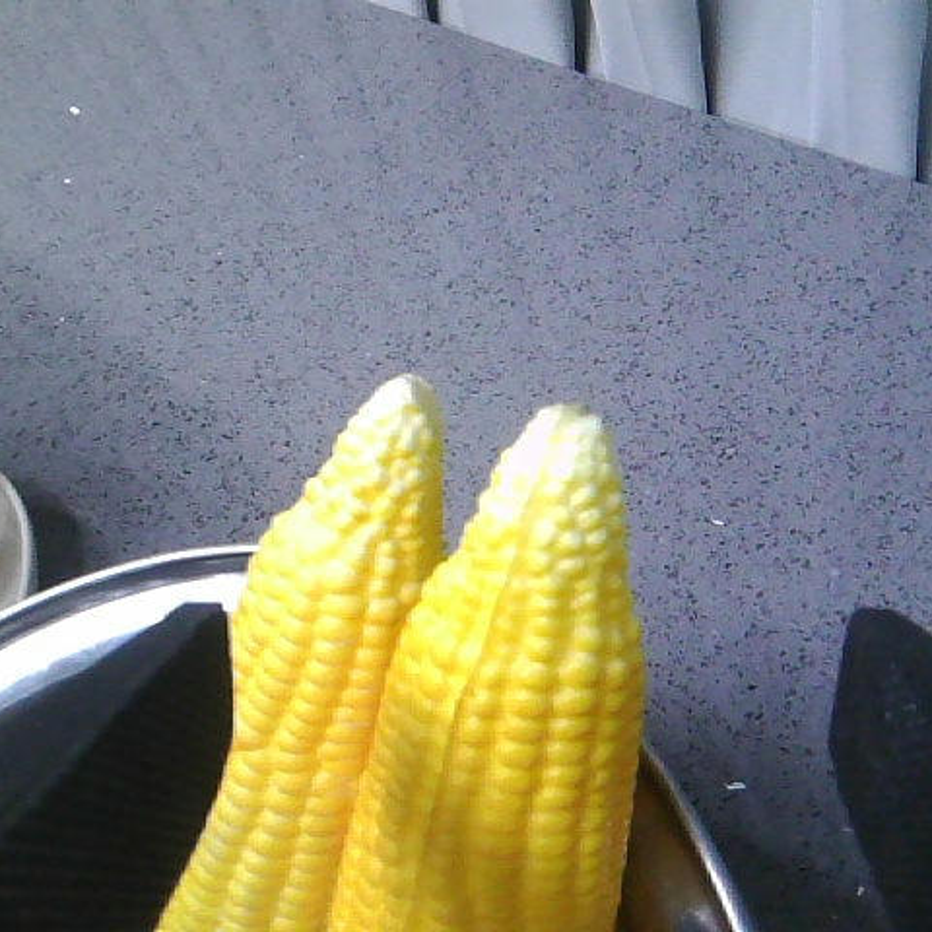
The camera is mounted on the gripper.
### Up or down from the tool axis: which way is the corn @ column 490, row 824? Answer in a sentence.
Shift down.

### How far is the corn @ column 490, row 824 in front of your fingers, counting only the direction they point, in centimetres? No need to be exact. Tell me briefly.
1 cm ahead.

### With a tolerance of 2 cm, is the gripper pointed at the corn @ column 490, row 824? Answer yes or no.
No

